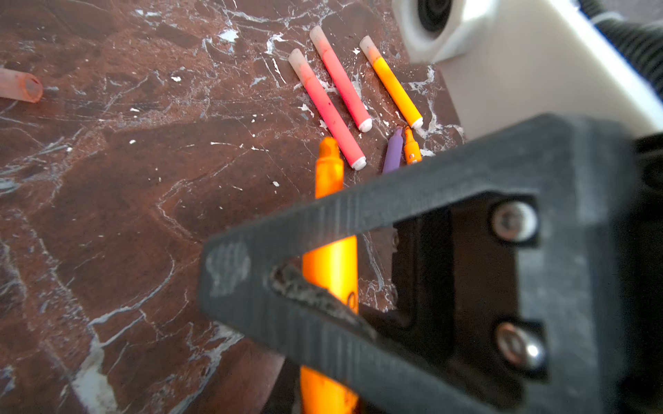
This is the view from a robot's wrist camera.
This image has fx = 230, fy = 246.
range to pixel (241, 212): 0.166 m.
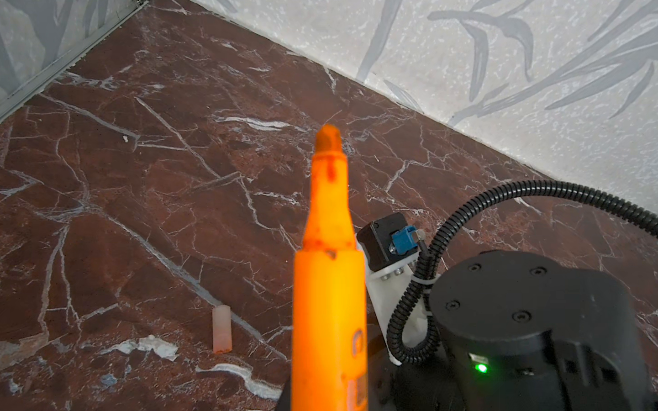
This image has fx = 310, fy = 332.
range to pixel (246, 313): 0.291 m.
